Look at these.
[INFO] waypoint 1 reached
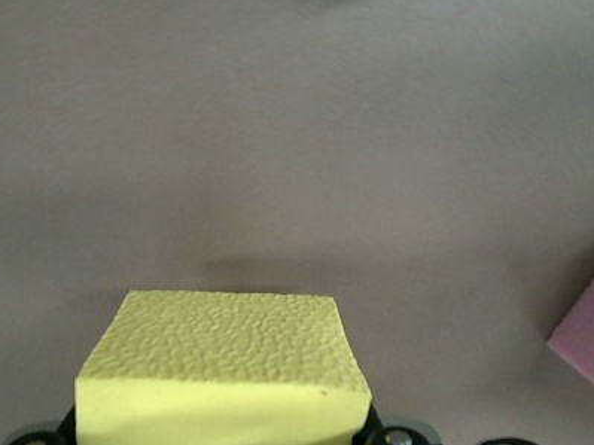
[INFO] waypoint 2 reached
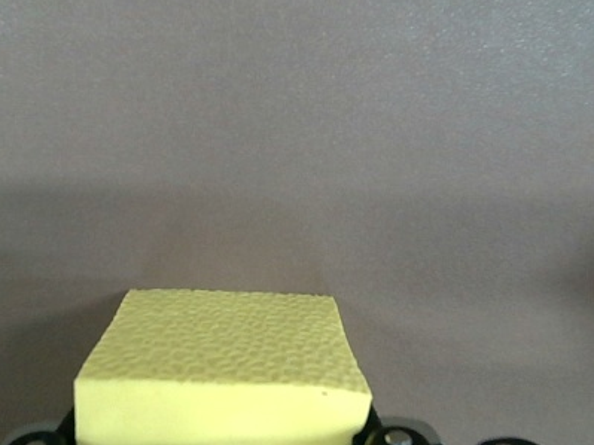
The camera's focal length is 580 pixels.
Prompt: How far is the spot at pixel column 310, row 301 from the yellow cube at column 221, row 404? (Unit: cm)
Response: 5.9

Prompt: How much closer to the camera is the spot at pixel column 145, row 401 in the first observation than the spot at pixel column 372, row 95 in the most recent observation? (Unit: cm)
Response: 5.5

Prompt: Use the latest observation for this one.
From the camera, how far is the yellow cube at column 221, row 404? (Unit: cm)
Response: 11.2

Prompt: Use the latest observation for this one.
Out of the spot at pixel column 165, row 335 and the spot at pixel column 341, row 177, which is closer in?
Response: spot at pixel column 165, row 335

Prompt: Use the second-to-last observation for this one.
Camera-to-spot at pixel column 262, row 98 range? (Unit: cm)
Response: 19.3

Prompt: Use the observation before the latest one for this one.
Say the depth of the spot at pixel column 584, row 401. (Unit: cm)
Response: 22.8

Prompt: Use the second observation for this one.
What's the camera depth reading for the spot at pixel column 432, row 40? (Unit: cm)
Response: 16.4

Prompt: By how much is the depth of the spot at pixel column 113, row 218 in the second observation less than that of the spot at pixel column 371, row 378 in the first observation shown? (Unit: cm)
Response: 5.5

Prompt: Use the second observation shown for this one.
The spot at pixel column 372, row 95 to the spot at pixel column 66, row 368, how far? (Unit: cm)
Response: 12.1

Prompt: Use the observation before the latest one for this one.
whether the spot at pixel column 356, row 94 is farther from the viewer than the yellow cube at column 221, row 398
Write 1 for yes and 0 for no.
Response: 1

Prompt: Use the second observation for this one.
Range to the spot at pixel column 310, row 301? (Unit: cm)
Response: 16.6

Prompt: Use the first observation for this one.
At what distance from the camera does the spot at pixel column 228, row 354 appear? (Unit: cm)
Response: 12.4

